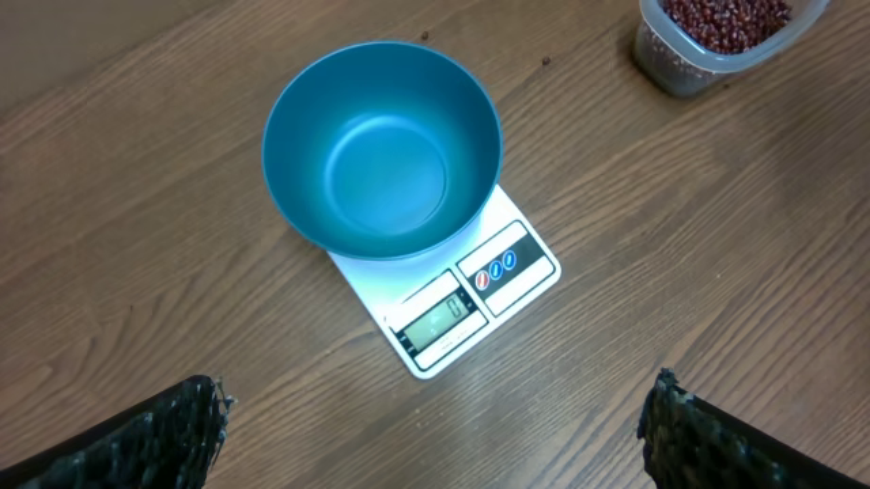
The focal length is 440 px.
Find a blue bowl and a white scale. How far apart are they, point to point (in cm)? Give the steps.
Blue bowl: pixel (382, 137), depth ≈ 37.5 cm
White scale: pixel (439, 296), depth ≈ 36.1 cm
Gap in the image plane ≈ 14.2 cm
Depth gap = 37.5 - 36.1 = 1.4 cm
Distance = √(gap in the image plane² + depth gap²) = √(14.2² + 1.4²) = 14.3 cm
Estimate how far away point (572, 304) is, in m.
0.380
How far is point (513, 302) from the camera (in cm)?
36.6
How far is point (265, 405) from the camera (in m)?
0.356
